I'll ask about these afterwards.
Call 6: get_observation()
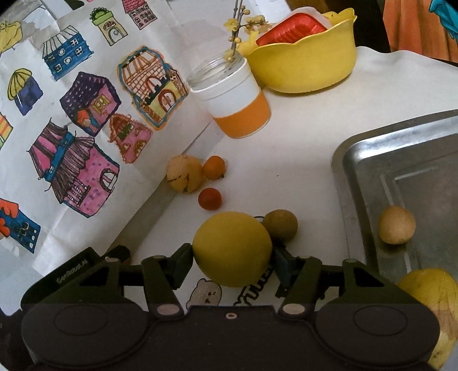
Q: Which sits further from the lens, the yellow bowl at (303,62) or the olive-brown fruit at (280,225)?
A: yellow bowl
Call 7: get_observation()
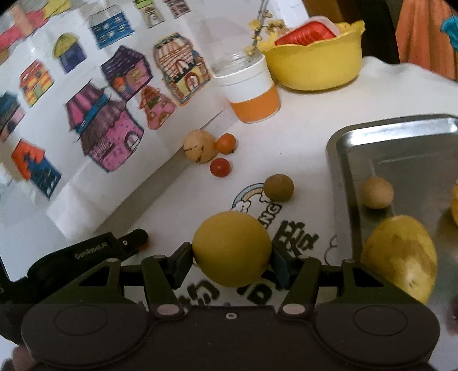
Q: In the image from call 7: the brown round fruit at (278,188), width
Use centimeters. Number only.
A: 3
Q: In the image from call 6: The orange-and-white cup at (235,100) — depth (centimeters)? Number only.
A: 25
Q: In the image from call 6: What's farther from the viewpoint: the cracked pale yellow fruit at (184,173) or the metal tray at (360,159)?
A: cracked pale yellow fruit
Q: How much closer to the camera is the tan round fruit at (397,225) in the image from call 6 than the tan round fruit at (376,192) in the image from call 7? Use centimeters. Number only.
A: 3
